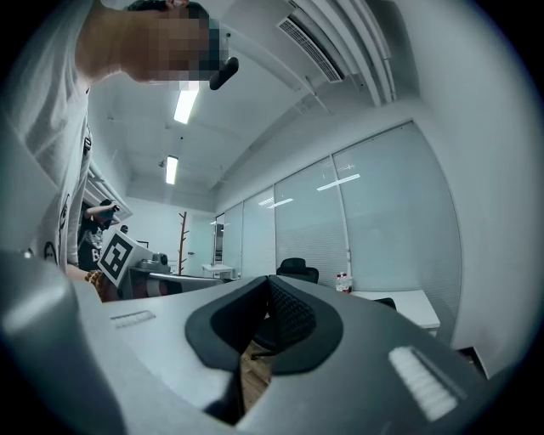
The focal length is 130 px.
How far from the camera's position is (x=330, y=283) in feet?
4.380

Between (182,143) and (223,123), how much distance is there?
1126mm

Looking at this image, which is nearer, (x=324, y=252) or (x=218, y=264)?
(x=324, y=252)

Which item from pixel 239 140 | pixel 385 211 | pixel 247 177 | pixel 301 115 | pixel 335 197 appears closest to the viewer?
pixel 385 211

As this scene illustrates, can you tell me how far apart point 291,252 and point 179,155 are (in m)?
3.425

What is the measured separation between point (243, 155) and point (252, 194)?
1.161 meters

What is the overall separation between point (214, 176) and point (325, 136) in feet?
10.974

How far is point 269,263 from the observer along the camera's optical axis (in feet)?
7.174

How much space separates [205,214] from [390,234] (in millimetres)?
5053

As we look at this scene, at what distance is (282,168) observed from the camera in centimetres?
221.9

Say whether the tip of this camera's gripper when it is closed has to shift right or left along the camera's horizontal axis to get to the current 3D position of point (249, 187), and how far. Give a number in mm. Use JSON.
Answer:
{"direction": "left", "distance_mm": 539}

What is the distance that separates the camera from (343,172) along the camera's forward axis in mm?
1387

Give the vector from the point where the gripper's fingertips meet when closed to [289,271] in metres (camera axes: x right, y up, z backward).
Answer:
(0.211, -0.612, -1.360)

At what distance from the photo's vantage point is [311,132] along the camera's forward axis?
1.820m

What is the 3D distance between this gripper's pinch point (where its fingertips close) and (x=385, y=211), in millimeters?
1430

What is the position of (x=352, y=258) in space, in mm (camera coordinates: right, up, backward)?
(846, -451, -1200)

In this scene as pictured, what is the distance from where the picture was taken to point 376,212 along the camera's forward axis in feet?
3.526

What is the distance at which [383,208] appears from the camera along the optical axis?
1.026 metres

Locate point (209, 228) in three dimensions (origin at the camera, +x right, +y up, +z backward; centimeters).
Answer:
(-233.2, -47.4, -447.4)

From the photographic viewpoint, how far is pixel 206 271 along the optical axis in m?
3.062

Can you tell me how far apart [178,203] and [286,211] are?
395.4 cm

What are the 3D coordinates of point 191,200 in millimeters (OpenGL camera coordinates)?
(-2936, 556, -4212)

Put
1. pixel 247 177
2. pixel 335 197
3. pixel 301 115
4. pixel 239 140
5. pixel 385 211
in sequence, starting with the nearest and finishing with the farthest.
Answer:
pixel 385 211 → pixel 335 197 → pixel 301 115 → pixel 239 140 → pixel 247 177

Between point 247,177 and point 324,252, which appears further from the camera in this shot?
point 247,177

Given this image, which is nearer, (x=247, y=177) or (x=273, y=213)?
(x=273, y=213)

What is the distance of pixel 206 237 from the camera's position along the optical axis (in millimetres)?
4320

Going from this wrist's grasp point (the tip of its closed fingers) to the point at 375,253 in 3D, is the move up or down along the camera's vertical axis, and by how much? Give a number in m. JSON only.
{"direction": "down", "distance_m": 0.313}
